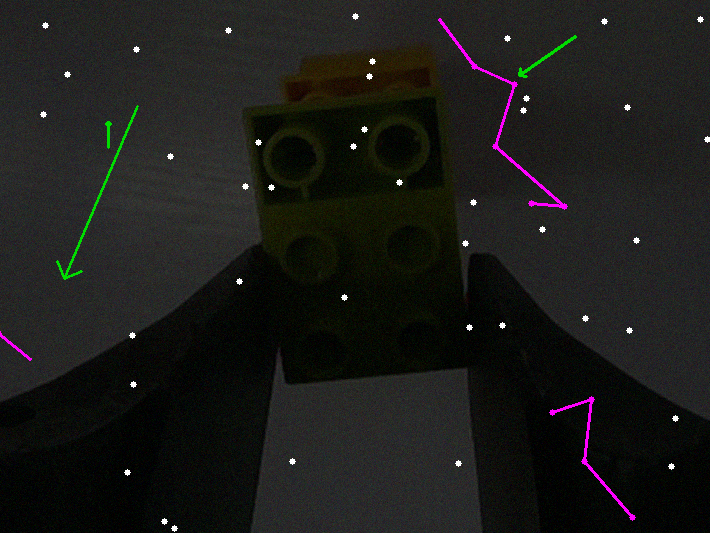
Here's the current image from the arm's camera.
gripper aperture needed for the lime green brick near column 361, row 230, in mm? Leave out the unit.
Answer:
31
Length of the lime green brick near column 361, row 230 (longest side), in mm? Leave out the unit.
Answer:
46
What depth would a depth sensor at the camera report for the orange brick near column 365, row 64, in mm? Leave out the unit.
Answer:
160
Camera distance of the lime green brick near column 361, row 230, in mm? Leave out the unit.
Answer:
130
